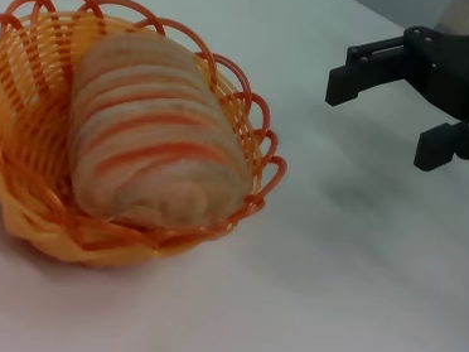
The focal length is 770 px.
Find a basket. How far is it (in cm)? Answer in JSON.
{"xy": [25, 56], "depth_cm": 33.6}
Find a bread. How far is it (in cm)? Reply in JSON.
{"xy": [158, 160], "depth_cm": 27.9}
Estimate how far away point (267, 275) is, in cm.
33.6
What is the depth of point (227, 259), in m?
0.334
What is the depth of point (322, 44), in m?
0.653
